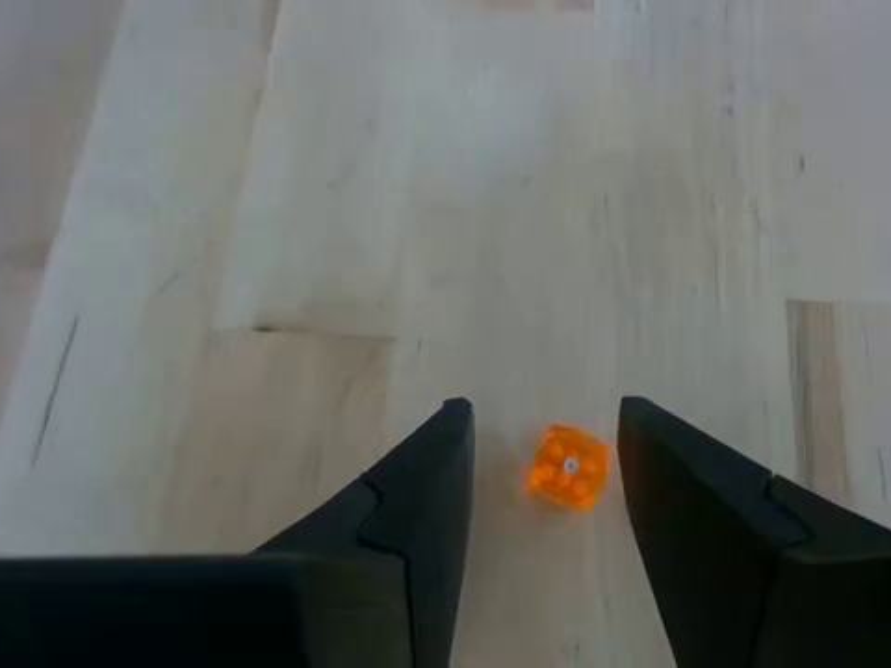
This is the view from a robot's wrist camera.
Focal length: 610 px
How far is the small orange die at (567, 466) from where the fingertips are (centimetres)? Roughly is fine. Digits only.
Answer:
1
